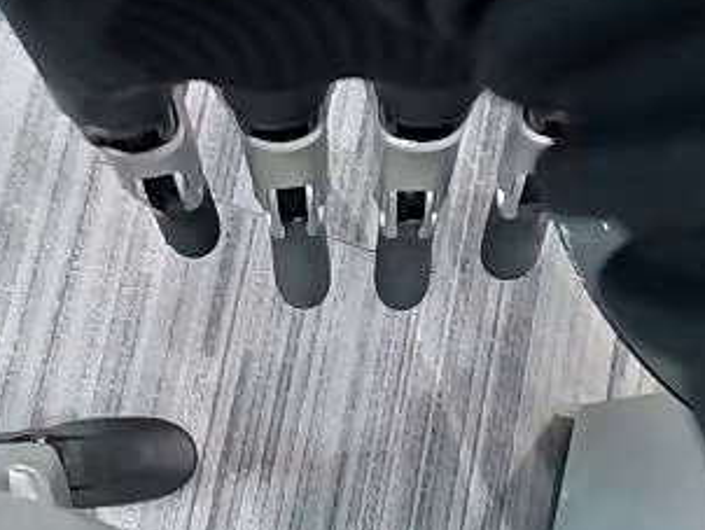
[INFO] the point at 482,349 camera range: 60 centimeters.
[INFO] distance to the point at 225,479 minus distance to the point at 278,131: 38 centimeters.
[INFO] the point at 31,136 distance from viewpoint: 52 centimeters.
[INFO] range the point at 334,393 to the point at 384,194: 41 centimeters.
[INFO] line length the point at 304,155 to the point at 225,479: 41 centimeters.
[INFO] lens-to-point at 384,194 distance: 16 centimeters.
